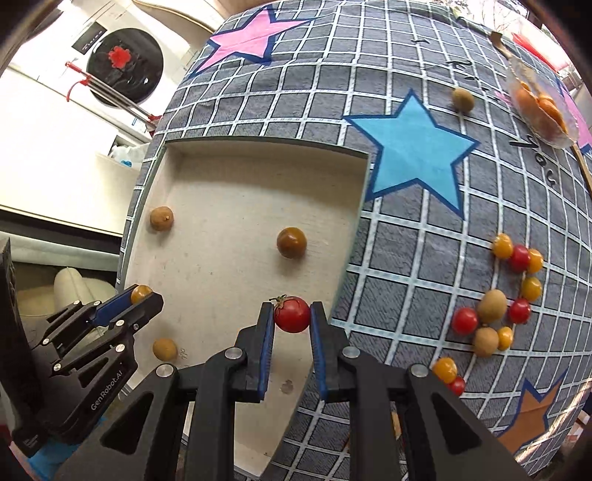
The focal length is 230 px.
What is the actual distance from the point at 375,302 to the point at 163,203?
23.1 centimetres

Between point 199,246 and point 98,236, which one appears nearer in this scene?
point 199,246

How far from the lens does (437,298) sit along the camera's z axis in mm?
143

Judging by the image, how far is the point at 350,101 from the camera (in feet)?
0.59

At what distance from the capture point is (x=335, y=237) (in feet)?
0.55

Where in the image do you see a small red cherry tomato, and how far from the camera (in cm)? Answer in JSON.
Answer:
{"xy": [292, 315], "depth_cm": 10.9}

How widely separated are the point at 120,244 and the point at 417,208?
96.3 centimetres

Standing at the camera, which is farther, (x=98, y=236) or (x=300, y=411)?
(x=98, y=236)

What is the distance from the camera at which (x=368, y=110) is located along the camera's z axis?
174mm

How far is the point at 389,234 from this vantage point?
15.9 cm

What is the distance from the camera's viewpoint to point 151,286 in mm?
215

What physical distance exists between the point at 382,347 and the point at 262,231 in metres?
0.13

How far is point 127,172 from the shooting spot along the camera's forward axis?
666mm

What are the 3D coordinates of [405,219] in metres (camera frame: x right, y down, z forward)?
(0.087, -0.025, 0.156)

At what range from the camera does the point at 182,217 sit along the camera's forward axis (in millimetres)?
212

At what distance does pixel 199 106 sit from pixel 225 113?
0.05 meters

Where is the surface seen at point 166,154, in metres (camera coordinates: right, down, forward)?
(-0.133, -0.105, 0.201)

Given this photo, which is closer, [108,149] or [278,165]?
[278,165]
